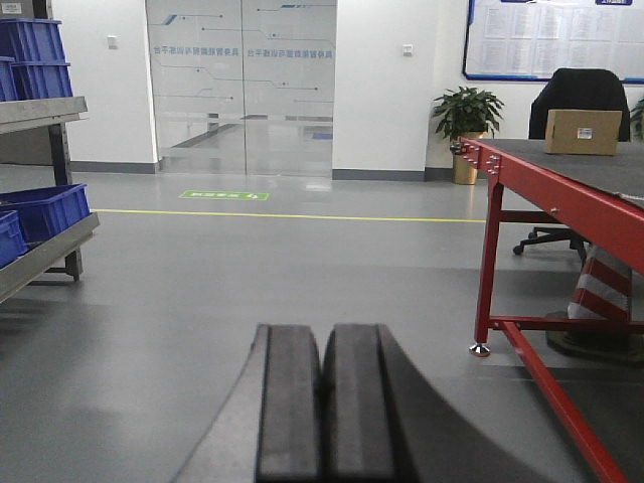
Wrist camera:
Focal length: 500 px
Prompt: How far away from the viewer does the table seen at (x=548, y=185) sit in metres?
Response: The depth at the table seen at (x=548, y=185) is 1.11 m.

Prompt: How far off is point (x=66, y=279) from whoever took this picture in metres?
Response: From the lens, point (x=66, y=279) is about 2.48 m away.

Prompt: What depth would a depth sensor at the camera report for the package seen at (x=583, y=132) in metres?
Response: The distance between the camera and the package seen at (x=583, y=132) comes out to 1.39 m.

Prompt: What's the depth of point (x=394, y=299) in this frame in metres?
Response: In camera coordinates, point (x=394, y=299) has a depth of 2.30 m.

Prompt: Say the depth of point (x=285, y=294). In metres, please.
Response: Point (x=285, y=294) sits 2.32 m from the camera.

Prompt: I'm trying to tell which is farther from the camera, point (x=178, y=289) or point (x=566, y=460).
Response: Of the pair point (x=178, y=289) and point (x=566, y=460), the one farther out is point (x=178, y=289).

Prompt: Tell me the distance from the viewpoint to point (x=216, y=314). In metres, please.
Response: Seen from the camera, point (x=216, y=314) lies at a depth of 2.08 m.

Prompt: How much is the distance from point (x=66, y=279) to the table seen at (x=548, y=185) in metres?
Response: The real-world distance between point (x=66, y=279) and the table seen at (x=548, y=185) is approximately 2.27 m.

